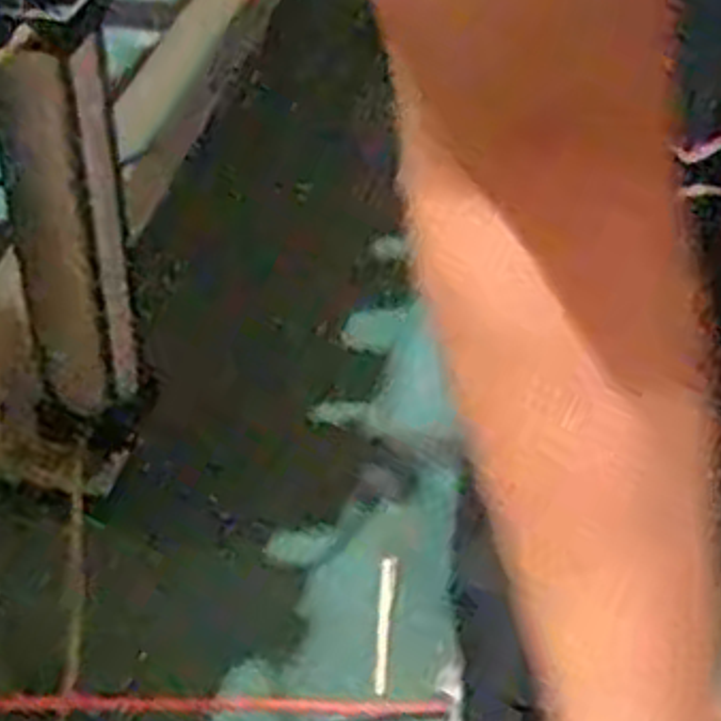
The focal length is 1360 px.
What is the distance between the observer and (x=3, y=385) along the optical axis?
133.1cm

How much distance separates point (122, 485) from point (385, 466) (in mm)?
264

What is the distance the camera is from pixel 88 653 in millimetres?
1288

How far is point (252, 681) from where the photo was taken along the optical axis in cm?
125.8

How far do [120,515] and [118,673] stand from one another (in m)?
0.152

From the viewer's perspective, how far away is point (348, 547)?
1.341m

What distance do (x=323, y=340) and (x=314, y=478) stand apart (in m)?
0.179

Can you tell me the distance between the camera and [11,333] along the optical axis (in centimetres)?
136.2

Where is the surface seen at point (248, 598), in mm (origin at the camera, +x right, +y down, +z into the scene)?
(-107, 230, 1337)

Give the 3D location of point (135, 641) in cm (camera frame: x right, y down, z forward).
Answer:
(-20.9, 26.3, 130.4)

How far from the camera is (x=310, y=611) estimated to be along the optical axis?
1.309 metres

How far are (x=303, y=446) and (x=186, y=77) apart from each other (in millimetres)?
718

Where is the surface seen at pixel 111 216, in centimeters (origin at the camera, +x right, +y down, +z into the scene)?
(-22.3, -13.1, 124.7)

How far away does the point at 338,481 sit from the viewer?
4.694 ft

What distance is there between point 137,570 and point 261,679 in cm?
17.0

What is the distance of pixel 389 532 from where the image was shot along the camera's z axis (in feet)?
4.387

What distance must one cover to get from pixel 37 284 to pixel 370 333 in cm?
42.0

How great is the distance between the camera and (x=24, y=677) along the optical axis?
1.259 metres
